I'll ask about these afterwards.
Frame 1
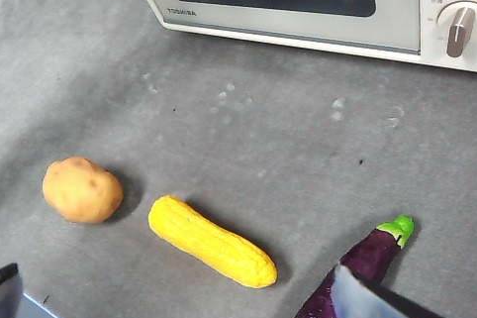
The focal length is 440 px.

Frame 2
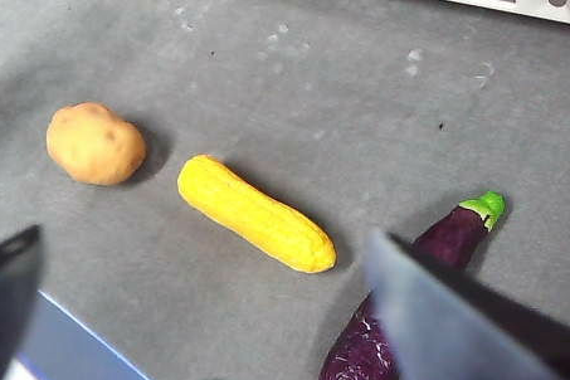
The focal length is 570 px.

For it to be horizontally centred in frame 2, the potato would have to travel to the right.
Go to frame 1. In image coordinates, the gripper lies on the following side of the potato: right.
